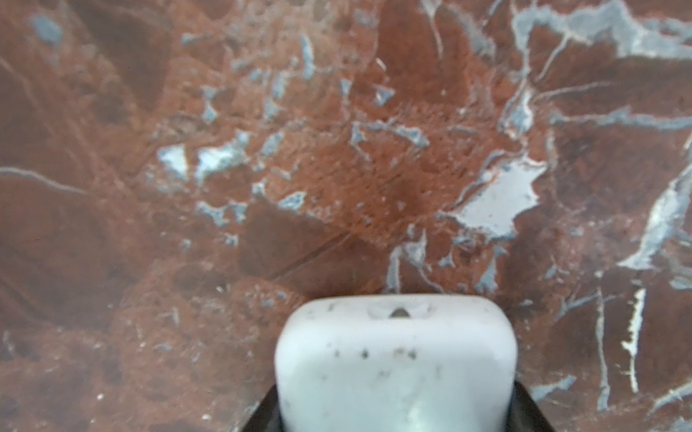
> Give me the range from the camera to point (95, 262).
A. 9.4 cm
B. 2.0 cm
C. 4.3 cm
A
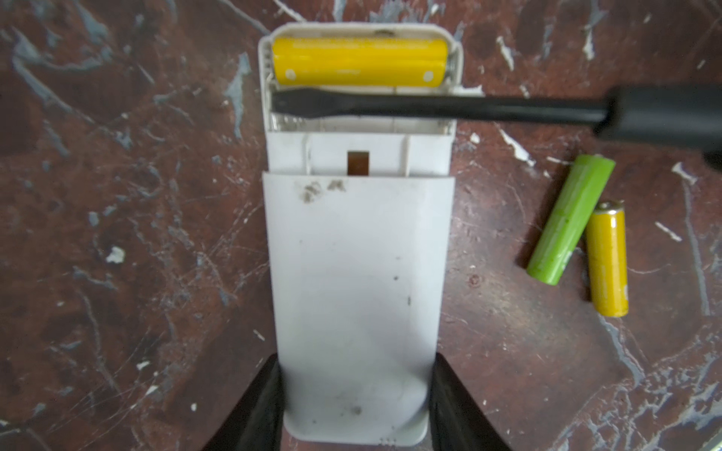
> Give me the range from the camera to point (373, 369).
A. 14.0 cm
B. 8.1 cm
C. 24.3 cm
B
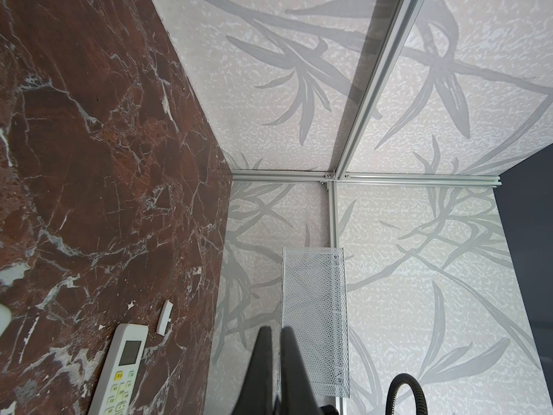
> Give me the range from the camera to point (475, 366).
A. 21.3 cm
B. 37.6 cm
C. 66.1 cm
C
